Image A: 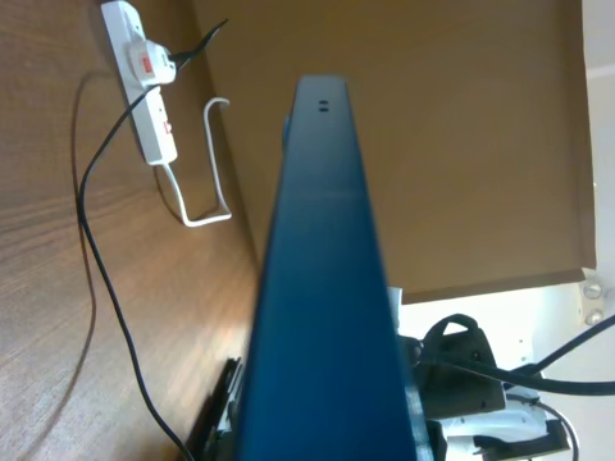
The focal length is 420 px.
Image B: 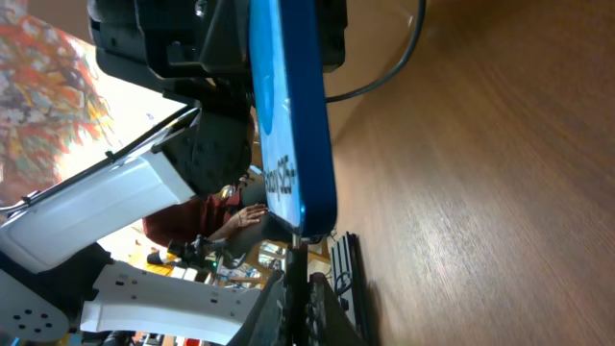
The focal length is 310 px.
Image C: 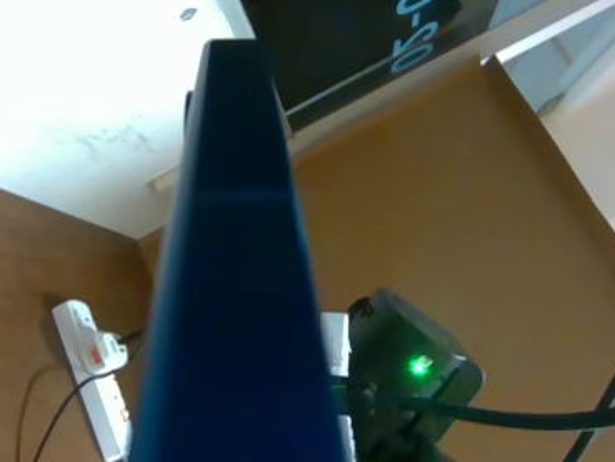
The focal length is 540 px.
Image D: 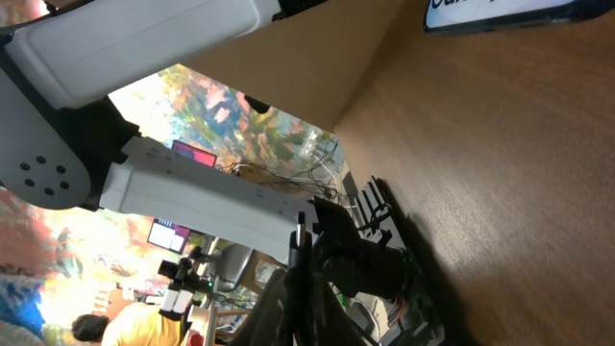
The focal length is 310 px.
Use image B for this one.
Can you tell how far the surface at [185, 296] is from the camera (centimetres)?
34.8
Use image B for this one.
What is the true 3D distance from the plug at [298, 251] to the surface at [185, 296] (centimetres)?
31.1
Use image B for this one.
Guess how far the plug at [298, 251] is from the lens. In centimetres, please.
9.1
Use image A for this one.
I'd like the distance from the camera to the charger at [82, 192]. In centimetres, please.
42.1
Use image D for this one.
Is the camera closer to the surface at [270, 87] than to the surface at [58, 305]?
Yes
